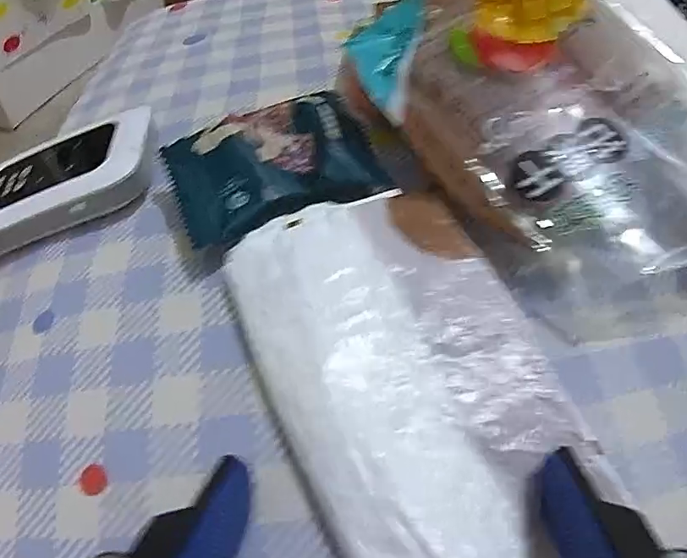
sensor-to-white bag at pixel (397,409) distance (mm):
122
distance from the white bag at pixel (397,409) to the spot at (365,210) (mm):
65
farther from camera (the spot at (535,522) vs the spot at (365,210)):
spot at (365,210)
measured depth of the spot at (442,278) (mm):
144
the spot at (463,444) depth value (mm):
115
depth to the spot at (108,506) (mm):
120
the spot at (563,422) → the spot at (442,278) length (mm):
52
